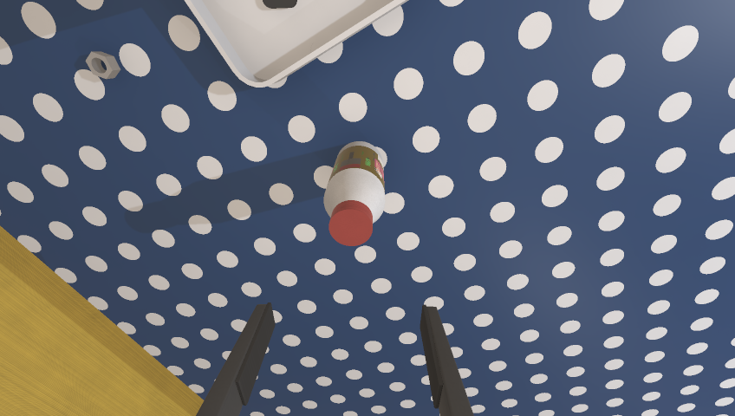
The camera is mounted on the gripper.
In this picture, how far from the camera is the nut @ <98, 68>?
268 millimeters
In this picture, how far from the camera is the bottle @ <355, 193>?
213 millimeters
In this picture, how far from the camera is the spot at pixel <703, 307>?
395 millimeters
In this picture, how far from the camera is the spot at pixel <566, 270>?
372 millimeters
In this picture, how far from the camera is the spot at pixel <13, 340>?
513 millimeters
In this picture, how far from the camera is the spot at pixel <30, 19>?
255 millimeters
